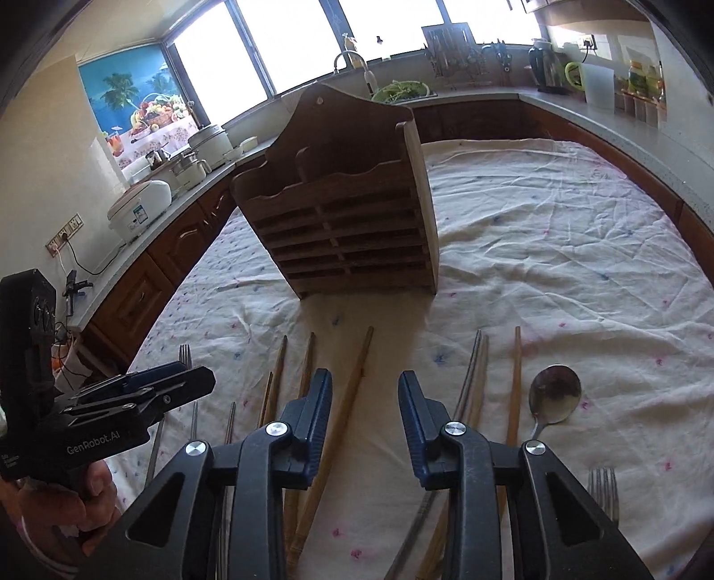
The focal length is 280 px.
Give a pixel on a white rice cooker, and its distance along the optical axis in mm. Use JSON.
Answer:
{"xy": [140, 209], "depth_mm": 868}

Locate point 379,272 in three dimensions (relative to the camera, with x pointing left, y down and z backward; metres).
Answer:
(-0.013, -0.027, -0.225)

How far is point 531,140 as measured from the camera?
362mm

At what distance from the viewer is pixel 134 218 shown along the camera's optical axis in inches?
33.74

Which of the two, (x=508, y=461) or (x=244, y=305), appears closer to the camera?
(x=508, y=461)

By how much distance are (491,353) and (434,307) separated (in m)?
0.060

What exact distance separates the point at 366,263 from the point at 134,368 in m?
0.368

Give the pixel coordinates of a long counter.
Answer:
(597, 119)

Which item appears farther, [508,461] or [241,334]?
[241,334]

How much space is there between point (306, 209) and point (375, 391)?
0.135 m

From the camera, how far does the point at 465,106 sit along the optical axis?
844mm

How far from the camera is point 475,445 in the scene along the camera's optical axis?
0.071 m

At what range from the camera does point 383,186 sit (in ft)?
0.544

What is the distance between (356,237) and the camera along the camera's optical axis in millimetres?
200

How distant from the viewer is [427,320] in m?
0.203

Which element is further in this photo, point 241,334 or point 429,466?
point 241,334

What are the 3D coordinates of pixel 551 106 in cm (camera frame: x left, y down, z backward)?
(-58.0, -61.5, -52.1)

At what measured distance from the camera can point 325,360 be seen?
0.207m

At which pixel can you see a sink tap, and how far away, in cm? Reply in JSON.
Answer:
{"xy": [370, 79], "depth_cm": 112.1}

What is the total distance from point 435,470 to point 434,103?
1216 millimetres
